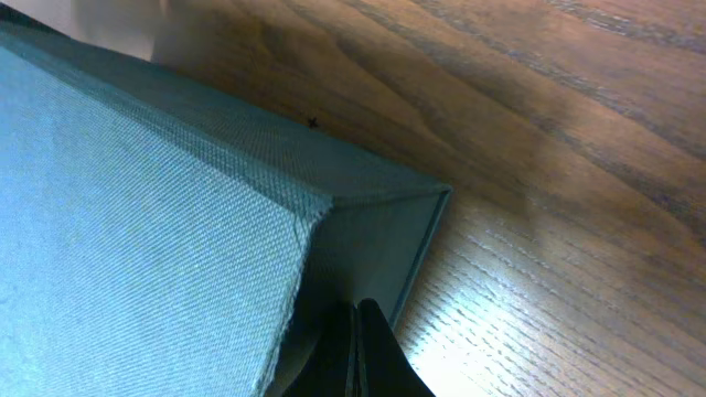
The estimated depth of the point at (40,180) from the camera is 10.6 centimetres.
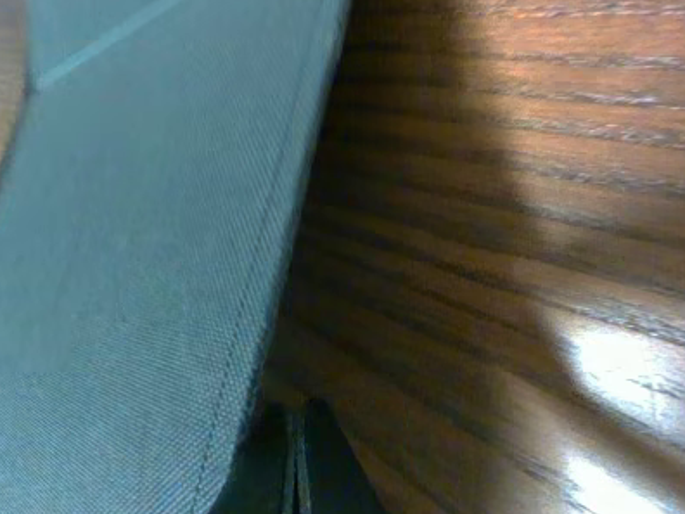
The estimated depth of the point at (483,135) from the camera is 10.2 centimetres.
